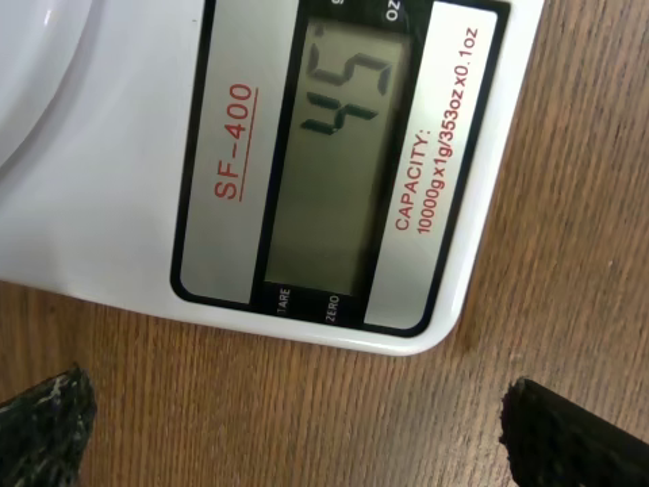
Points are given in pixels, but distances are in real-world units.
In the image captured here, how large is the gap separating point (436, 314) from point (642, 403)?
0.062 metres

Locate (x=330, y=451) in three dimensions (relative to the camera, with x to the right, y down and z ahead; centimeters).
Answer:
(0.2, 5.7, 12.1)

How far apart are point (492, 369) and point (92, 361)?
0.109m

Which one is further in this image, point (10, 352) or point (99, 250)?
point (10, 352)

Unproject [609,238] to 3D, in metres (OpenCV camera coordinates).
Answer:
(0.066, -0.001, 0.104)

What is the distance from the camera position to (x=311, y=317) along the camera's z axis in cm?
9.4

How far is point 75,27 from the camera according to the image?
0.076 m

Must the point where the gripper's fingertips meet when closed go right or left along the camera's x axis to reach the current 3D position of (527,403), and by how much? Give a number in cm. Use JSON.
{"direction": "right", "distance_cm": 4.6}

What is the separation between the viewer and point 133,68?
0.082m

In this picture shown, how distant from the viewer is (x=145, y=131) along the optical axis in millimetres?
85

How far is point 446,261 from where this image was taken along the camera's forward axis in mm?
92

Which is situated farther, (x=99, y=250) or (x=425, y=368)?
(x=425, y=368)

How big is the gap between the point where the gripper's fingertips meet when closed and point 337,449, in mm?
36

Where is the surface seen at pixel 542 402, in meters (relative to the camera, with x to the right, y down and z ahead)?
(0.042, 0.030, 0.085)

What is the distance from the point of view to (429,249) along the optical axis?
92 millimetres

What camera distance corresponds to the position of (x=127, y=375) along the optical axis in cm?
12.2

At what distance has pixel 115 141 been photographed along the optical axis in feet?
0.279

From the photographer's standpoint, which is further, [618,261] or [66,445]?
[618,261]

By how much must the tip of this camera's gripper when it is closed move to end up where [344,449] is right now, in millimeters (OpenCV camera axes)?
(10, 23, 26)

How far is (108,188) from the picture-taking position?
0.285 ft

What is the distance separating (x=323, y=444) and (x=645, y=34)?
124 millimetres

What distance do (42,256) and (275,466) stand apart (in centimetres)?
8.3

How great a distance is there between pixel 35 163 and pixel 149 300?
0.118 feet

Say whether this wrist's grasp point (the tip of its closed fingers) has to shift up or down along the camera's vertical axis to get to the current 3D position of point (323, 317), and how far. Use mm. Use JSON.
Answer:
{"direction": "up", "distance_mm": 18}

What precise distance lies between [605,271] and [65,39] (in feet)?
0.404
